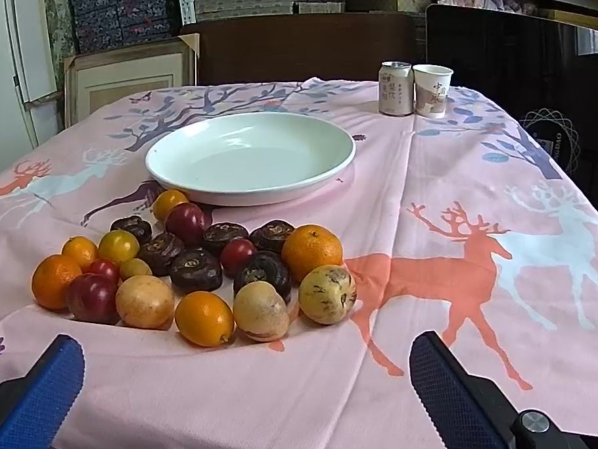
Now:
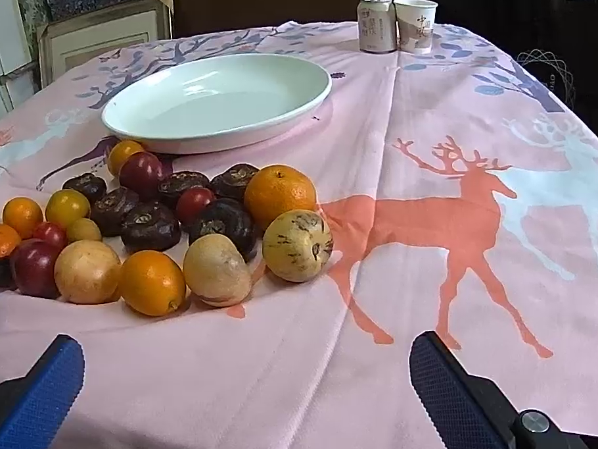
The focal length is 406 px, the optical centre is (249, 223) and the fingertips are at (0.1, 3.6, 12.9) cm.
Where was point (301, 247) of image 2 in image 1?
[332, 296]
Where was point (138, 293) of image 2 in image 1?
[196, 328]
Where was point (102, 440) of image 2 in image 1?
[164, 445]
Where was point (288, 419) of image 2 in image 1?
[321, 430]
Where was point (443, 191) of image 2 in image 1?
[449, 252]
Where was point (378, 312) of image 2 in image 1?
[391, 350]
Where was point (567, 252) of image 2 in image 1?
[552, 306]
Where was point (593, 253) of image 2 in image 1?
[574, 308]
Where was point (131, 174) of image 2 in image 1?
[177, 223]
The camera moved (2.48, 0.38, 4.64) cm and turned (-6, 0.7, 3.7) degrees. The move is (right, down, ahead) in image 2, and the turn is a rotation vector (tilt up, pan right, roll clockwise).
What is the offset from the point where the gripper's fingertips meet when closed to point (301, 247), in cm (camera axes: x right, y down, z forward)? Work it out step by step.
Match in image 1: (332, 296)
Lens distortion: too large to triangulate
Depth by eye ≈ 21.4 cm
Right of the camera = (x − centre x) × depth / focal length = (301 − 249) × 21.4 / 406 = 2.7 cm
Down from the camera = (y − centre y) × depth / focal length = (247 − 223) × 21.4 / 406 = 1.3 cm
Offset = (right, down, depth) − fingertips = (2.7, 1.3, 21.4) − (0.1, 3.6, 12.9) = (2.6, -2.3, 8.5) cm
Between the fingers? no
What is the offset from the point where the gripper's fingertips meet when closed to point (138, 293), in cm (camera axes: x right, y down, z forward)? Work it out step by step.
Match in image 1: (196, 328)
Lens distortion: small
With the camera's turn undone = (196, 328) rotated by (6, -0.7, -3.7) degrees = (198, 287)
Shift in x = 198 − 138 = 60 px
Pixels from centre = 198 − 249 = -51 px
Depth = (focal length × move right − pixels from centre × move ahead) / shift = (406 × 2.48 − (-51) × 4.64) / 60 = (1006.88 − (-236.64)) / 60 = 1243.52 / 60 = 20.7 cm
Right of the camera ≈ -5.9 cm
Down from the camera ≈ 3.8 cm
Offset = (right, down, depth) − fingertips = (-5.9, 3.8, 20.7) − (0.1, 3.6, 12.9) = (-6.0, 0.2, 7.8) cm
Between the fingers? no
